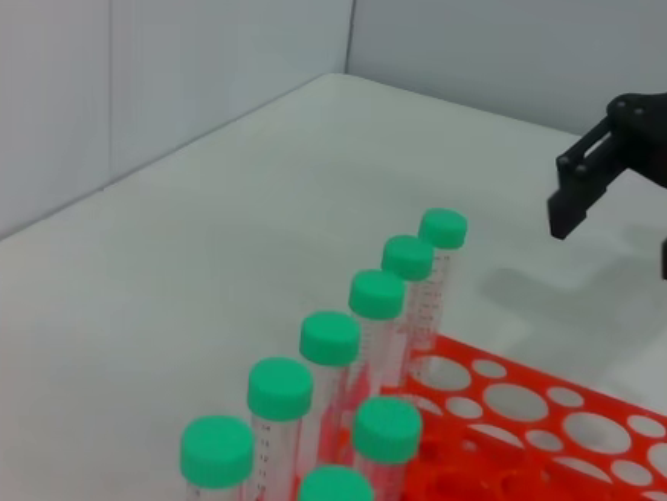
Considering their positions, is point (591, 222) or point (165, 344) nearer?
point (165, 344)

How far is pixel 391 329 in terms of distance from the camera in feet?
1.196

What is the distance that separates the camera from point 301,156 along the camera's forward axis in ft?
2.502

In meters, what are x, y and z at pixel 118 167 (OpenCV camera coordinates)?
(-0.154, -0.059, 0.673)

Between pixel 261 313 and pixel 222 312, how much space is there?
0.023 m

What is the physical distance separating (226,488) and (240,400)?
208mm

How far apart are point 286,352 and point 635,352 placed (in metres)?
0.216

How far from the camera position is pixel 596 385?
0.526 metres

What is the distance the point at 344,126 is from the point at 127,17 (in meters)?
0.257

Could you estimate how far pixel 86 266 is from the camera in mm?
561

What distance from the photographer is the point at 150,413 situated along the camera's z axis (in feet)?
1.473

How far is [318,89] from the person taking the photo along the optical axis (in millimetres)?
918

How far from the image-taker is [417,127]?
2.826ft

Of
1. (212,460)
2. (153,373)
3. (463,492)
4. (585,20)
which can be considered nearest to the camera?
(212,460)

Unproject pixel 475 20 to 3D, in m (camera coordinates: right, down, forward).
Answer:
(0.139, -0.225, 0.927)

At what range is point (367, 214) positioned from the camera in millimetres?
683

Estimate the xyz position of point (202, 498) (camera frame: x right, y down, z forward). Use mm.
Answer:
(-37, 71, 263)

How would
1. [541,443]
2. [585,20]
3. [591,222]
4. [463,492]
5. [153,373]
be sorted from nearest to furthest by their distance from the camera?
[463,492]
[541,443]
[153,373]
[591,222]
[585,20]

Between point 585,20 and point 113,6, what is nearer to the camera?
point 113,6

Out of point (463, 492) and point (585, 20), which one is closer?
point (463, 492)

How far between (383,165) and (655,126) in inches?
14.10

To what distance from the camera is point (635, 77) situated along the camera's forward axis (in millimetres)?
888

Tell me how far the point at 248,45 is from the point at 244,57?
0.010 metres
